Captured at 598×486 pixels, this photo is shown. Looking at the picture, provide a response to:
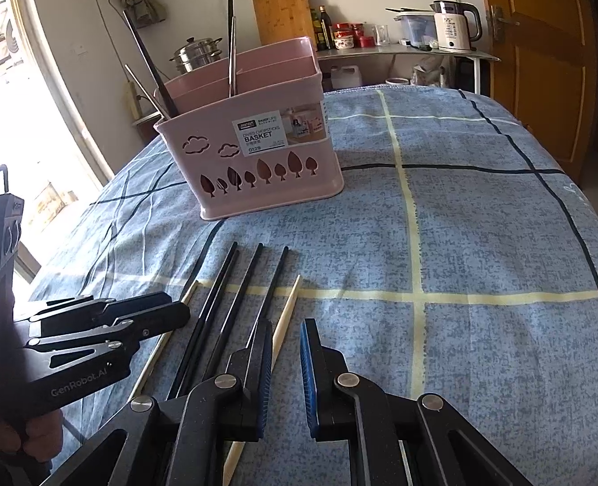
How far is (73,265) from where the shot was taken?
0.906 feet

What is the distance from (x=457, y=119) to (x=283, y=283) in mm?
347

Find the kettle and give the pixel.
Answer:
(454, 25)

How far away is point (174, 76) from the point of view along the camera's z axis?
142.5cm

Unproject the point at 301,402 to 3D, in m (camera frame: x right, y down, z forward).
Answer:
(0.002, 0.081, 0.123)

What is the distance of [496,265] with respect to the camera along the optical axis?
0.148 m

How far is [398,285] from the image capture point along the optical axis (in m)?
0.160

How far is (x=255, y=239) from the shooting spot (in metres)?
0.221

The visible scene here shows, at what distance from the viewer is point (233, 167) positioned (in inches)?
8.90

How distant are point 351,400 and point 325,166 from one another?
7.72 inches

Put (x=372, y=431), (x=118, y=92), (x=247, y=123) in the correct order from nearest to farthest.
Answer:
(x=372, y=431) → (x=247, y=123) → (x=118, y=92)

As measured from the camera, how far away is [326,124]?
20.6 centimetres

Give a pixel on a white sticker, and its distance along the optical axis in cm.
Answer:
(279, 132), 20.4 cm

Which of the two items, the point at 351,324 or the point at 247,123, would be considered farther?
the point at 247,123

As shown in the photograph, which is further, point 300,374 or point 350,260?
point 350,260

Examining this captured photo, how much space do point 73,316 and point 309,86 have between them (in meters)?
0.236

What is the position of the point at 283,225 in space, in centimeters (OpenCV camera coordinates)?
(-1.3, -1.4, 22.3)

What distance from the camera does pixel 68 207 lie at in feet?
8.937

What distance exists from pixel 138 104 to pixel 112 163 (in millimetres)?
371
